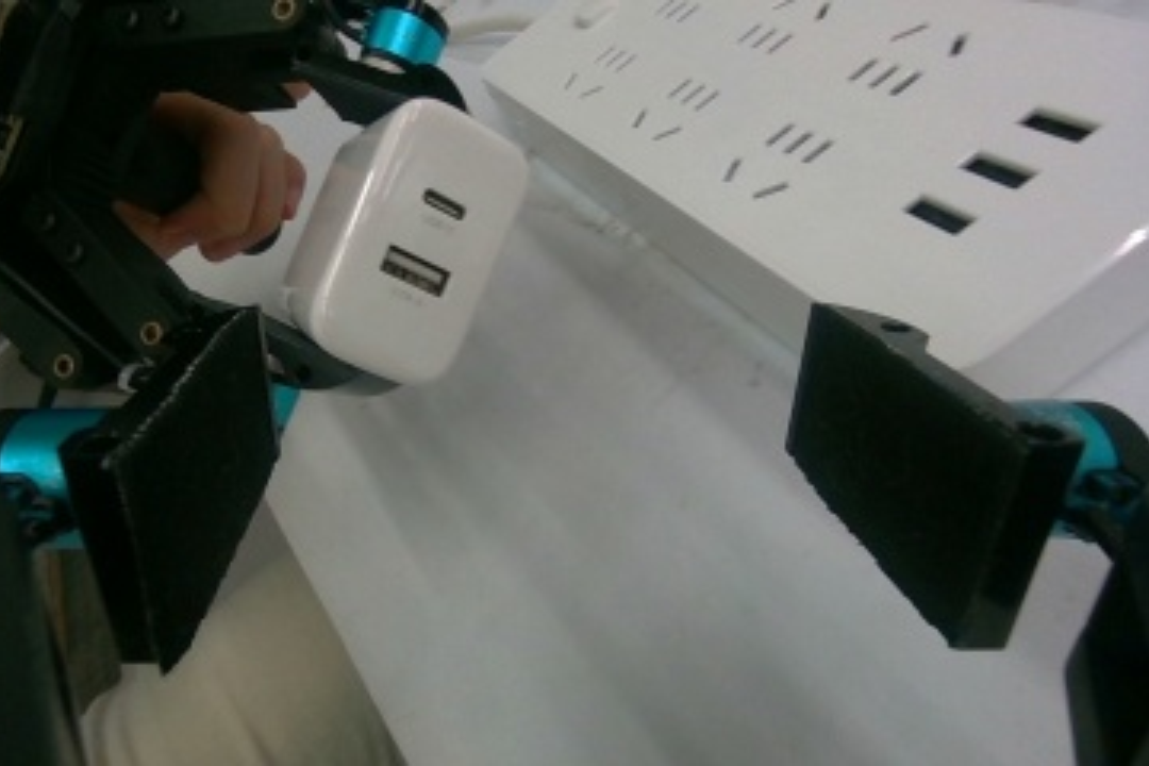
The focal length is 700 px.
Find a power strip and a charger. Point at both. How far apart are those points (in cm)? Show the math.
Power strip: pixel (876, 154), depth ≈ 15.2 cm
Charger: pixel (426, 183), depth ≈ 11.8 cm
Offset in the image plane ≈ 9.8 cm
Depth offset = 15.2 - 11.8 = 3.4 cm
Total distance = sqrt(offset in the image plane^2 + depth offset^2) = sqrt(9.8^2 + 3.4^2) = 10.4 cm
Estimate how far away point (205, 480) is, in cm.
8.5
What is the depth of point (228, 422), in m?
0.092
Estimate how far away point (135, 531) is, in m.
0.069
